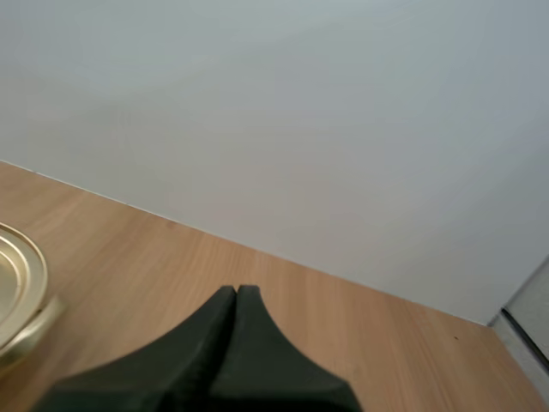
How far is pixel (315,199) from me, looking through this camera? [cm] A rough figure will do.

Maybe 46 cm.

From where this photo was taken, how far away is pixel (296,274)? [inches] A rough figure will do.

Maybe 19 in.

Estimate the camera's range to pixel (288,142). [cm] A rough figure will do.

Close to 43 cm.

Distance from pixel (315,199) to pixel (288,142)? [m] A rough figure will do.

I'd say 0.09 m.

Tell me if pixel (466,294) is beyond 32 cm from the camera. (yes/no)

yes

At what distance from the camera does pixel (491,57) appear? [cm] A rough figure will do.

Pixel (491,57) sits about 37 cm away.

